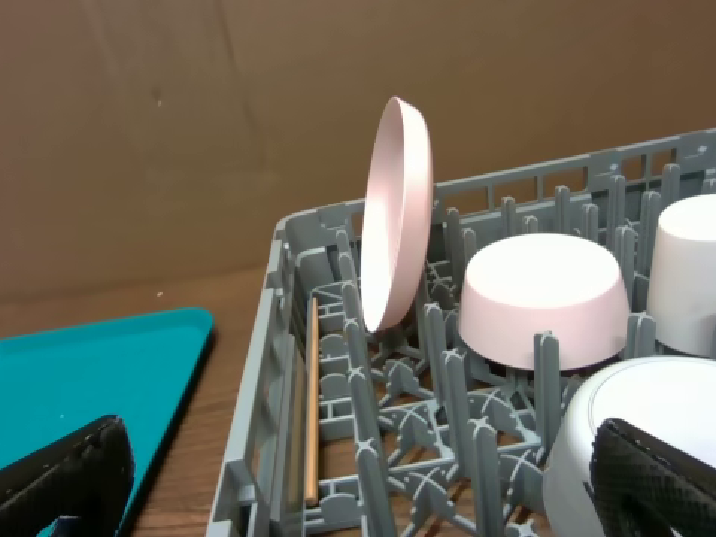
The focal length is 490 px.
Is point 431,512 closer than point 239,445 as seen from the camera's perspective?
No

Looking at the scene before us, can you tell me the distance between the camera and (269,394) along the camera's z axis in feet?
0.91

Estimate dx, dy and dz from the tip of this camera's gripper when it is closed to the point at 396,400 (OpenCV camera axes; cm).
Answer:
(2.8, 6.1, 25.6)

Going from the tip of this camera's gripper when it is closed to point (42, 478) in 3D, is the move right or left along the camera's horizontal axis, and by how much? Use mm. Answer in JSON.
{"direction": "left", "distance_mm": 46}

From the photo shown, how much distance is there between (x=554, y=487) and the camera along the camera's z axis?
20.2 centimetres

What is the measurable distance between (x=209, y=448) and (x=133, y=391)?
127 millimetres

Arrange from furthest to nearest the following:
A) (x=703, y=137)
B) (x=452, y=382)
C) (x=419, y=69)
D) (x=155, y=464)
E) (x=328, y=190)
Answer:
(x=328, y=190)
(x=419, y=69)
(x=703, y=137)
(x=155, y=464)
(x=452, y=382)

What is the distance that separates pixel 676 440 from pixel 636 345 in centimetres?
9.9

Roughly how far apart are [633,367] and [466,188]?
304 millimetres

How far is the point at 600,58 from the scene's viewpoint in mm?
526

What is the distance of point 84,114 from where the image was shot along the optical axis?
1.890 feet

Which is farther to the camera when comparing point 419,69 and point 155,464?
point 419,69

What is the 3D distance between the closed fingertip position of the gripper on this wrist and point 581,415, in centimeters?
13.9

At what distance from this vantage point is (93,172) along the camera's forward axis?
0.61 meters

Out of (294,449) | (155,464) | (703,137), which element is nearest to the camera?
(294,449)

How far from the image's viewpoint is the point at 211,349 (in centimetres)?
48.1

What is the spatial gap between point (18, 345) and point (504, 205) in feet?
1.82

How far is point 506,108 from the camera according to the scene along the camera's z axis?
0.55 meters

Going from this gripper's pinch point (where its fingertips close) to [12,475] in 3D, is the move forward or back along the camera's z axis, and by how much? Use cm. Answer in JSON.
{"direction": "back", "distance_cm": 2.6}

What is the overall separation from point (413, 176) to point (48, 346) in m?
0.48

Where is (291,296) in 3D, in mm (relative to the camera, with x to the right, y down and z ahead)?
(-55, 23, 401)

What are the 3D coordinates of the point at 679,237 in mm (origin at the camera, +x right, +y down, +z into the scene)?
(191, -18, 285)

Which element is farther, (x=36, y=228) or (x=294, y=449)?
(x=36, y=228)

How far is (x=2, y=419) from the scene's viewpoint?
0.44 meters

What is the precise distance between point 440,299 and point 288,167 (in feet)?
0.87

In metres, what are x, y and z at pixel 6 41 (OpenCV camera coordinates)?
(-0.397, -0.258, 0.542)

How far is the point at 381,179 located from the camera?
17.48 inches
